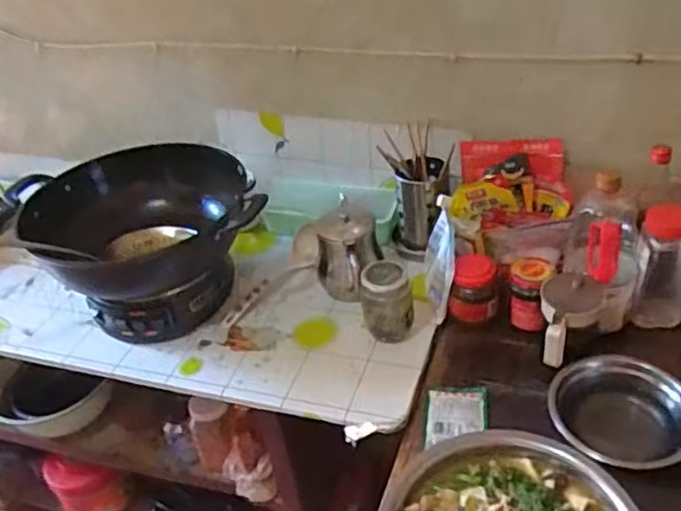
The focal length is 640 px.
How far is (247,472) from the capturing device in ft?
4.049

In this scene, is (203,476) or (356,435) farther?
(203,476)

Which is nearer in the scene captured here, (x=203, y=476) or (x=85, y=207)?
(x=85, y=207)

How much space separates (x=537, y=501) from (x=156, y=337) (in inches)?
26.78

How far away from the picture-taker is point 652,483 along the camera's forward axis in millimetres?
875

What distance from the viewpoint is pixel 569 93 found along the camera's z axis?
3.463 feet

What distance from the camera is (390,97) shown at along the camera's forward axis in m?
1.186

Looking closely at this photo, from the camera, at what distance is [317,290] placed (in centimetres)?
119.0

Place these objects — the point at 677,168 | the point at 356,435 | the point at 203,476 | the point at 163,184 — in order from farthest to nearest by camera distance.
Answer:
1. the point at 203,476
2. the point at 163,184
3. the point at 677,168
4. the point at 356,435

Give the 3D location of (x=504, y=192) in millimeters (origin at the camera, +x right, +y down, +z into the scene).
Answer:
(276, -106, 1068)

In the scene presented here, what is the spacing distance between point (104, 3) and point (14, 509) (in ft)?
4.107

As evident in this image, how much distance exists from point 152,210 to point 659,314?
89.4cm

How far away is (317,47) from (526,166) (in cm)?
43.7

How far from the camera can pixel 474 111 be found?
3.719 feet

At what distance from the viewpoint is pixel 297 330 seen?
1.092 m

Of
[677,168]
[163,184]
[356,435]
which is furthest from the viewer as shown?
[163,184]

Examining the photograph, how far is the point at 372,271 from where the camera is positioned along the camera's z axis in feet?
3.367

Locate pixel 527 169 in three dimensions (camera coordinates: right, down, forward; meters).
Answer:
(0.325, -0.150, 1.102)

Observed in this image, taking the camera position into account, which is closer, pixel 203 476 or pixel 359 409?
pixel 359 409

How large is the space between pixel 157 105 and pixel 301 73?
0.365 meters

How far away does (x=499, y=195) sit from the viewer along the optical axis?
1.069m

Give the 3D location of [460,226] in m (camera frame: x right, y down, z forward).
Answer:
(0.207, -0.051, 1.099)

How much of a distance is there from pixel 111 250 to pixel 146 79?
0.419m
